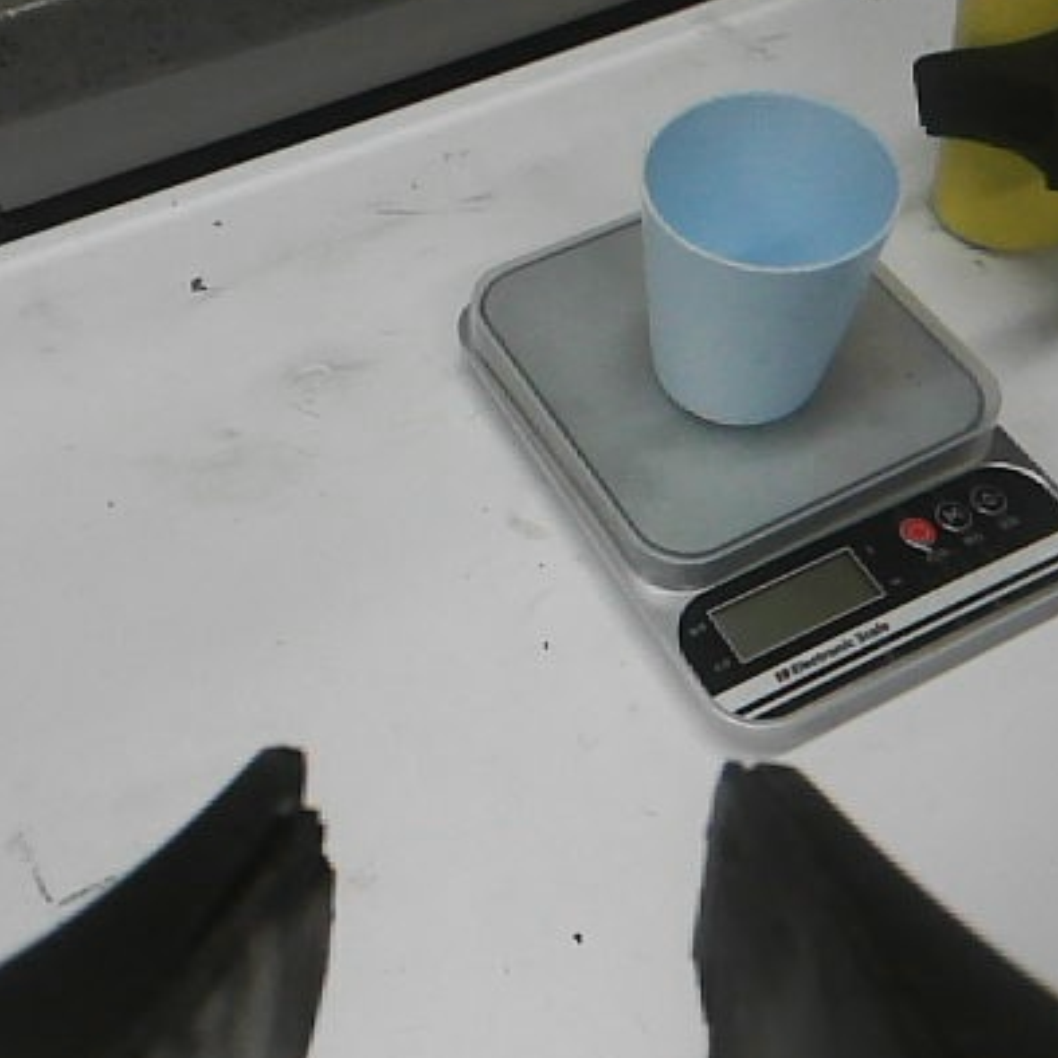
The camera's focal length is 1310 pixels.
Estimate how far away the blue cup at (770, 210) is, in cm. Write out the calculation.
Real size ≈ 10.0 cm
Edge pixels: (770, 92), (770, 420)
Size in pixels = 420 - 92 = 328 px
Depth = focal length × real size / size in pixels = 1310 × 10.0 / 328 = 39.9 cm
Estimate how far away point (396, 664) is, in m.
0.428
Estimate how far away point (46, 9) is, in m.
0.473
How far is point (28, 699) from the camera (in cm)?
42.2
